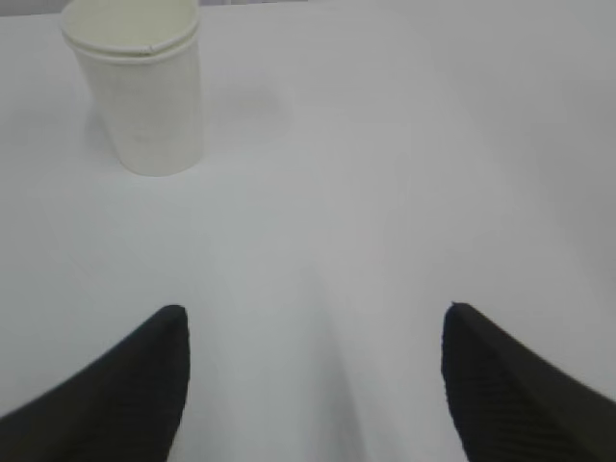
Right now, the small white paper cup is 17.4 centimetres from the gripper tips.
